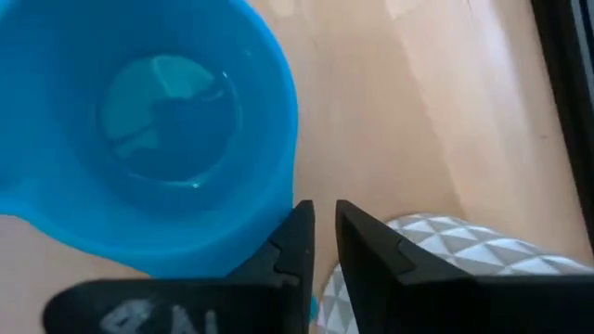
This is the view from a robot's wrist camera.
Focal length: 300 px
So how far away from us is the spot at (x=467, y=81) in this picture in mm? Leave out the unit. 176
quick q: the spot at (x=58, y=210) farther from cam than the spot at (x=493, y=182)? No.
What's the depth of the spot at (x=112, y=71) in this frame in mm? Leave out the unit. 113
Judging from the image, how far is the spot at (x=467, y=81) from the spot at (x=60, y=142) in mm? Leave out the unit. 198
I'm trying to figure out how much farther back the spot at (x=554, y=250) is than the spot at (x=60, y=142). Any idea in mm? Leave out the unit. 116
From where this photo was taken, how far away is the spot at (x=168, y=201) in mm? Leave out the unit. 124
